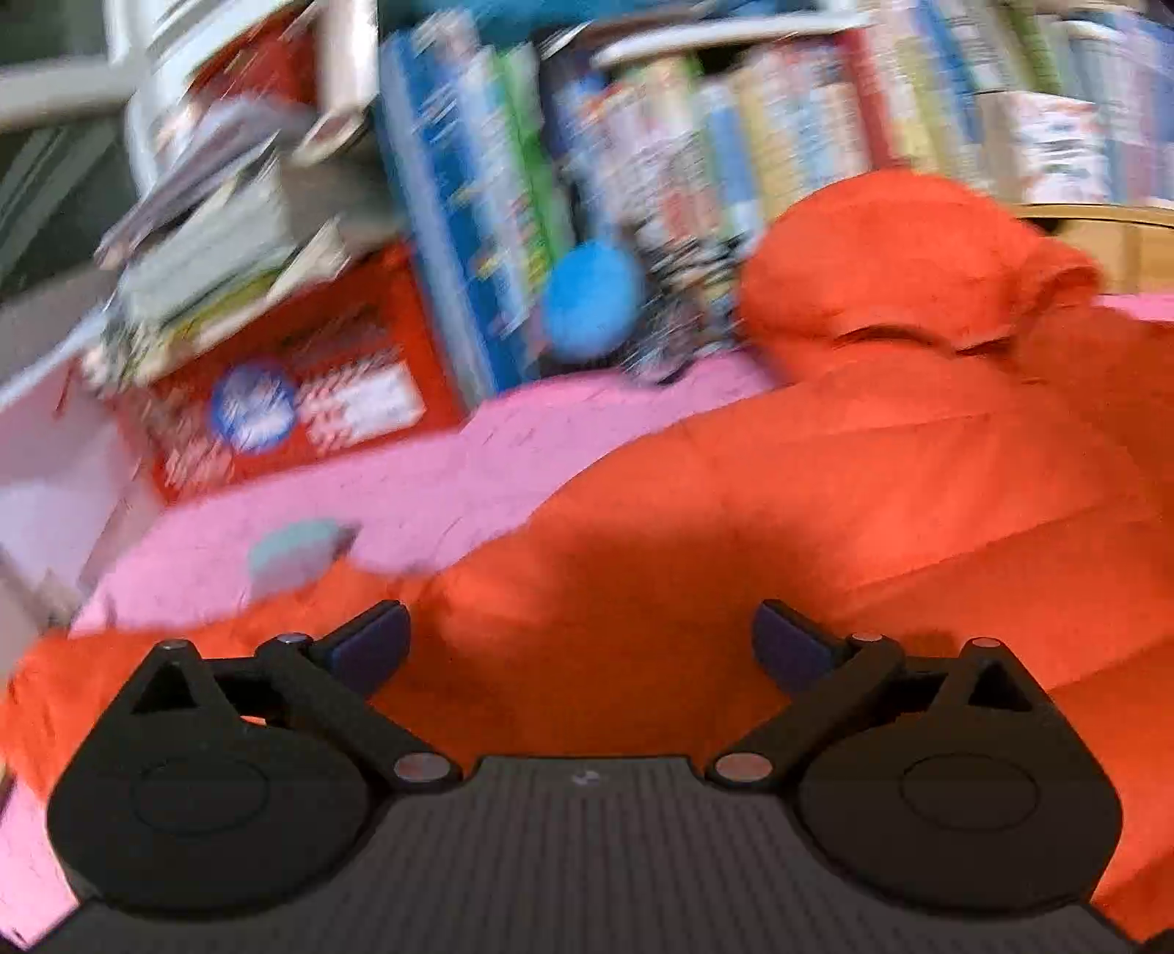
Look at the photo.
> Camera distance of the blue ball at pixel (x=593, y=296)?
32.5 cm
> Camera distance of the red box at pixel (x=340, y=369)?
37.3 cm
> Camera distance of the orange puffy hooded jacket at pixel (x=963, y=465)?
14.6 cm
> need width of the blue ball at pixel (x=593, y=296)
6.1 cm
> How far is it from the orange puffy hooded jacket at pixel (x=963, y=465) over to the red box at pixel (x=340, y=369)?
38.6 cm
